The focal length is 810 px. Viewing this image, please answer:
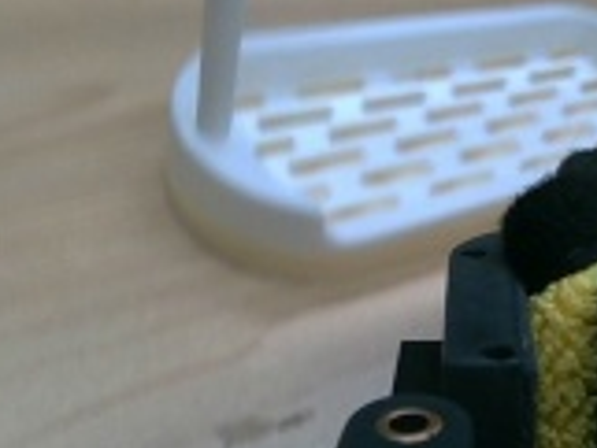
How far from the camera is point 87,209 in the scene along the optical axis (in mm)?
205

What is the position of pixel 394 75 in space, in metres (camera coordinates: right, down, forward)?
(0.029, -0.044, 0.242)

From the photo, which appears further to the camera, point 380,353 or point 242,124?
point 242,124

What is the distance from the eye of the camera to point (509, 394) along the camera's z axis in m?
0.074

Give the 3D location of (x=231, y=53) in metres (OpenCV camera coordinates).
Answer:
(-0.013, -0.035, 0.172)

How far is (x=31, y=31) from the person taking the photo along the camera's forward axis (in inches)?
9.87

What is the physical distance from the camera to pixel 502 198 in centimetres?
21.0

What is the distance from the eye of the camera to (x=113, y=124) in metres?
0.228

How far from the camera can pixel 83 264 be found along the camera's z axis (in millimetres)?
193

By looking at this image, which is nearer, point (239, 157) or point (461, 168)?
point (239, 157)

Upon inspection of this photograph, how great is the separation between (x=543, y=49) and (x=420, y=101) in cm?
6.1

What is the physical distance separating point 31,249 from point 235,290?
0.045m

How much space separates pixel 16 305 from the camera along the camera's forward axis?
18.3 cm

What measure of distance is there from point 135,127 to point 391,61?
7.4 cm

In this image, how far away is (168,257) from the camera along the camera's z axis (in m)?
0.197

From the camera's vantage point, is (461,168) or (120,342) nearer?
(120,342)

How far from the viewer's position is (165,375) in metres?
0.175

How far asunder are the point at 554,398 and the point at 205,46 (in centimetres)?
11.2

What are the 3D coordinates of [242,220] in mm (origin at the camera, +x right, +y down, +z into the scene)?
(-11, -1, 186)

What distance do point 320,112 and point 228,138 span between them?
0.042 m

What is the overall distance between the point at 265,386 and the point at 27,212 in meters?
0.070
